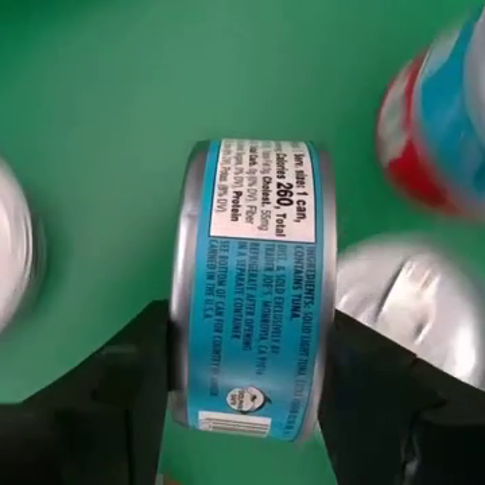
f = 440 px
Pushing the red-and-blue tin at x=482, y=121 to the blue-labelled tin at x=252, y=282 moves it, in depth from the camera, closer
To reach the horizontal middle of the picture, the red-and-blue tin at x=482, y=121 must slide left.
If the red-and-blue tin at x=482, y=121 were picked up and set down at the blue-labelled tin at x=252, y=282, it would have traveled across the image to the left.
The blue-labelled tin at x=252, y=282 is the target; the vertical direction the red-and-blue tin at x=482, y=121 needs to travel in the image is down.
